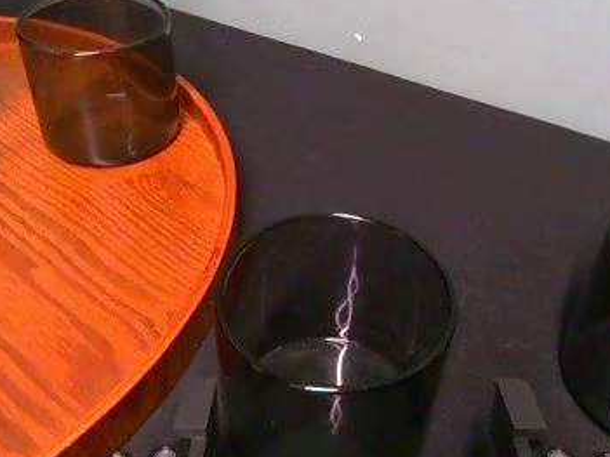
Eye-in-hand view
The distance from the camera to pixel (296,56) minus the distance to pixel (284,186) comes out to 9.9 cm.
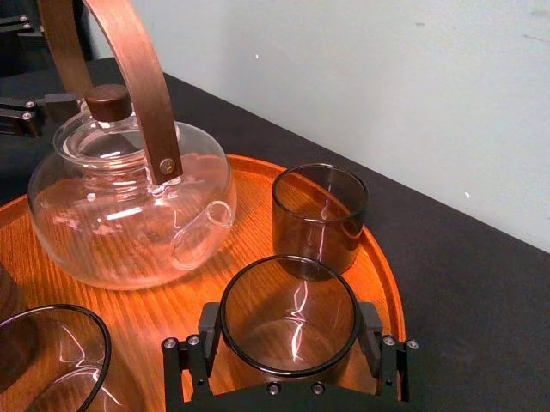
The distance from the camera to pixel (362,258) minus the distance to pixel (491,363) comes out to 6.0 cm.
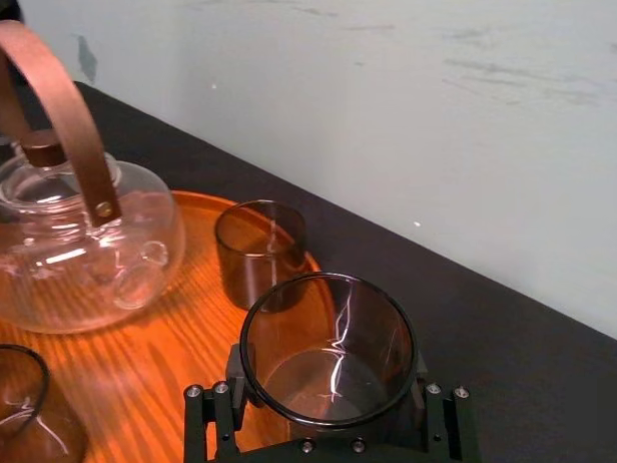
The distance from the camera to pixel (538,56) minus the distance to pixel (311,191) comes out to -20.2 cm.
